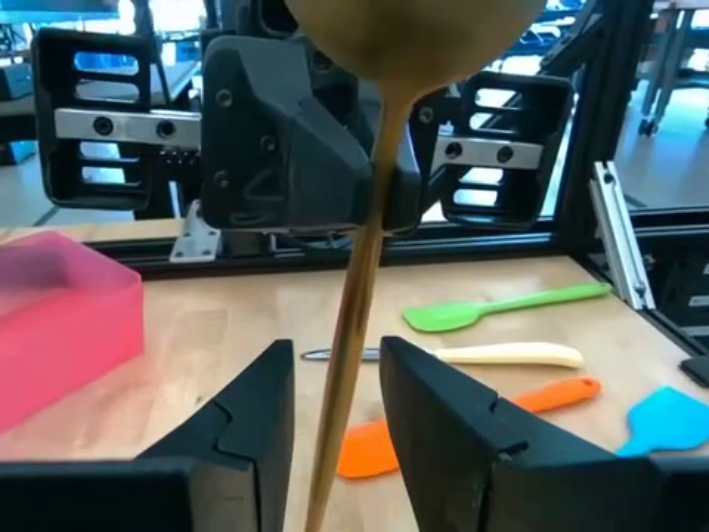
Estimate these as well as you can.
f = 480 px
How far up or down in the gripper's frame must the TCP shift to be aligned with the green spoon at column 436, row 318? down: 13.7 centimeters
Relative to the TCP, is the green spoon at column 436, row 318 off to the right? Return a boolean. true
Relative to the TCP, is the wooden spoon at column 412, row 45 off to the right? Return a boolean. true
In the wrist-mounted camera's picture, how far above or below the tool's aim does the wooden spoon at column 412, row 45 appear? up: 6.4 centimeters
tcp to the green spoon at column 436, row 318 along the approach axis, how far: 30.5 centimeters
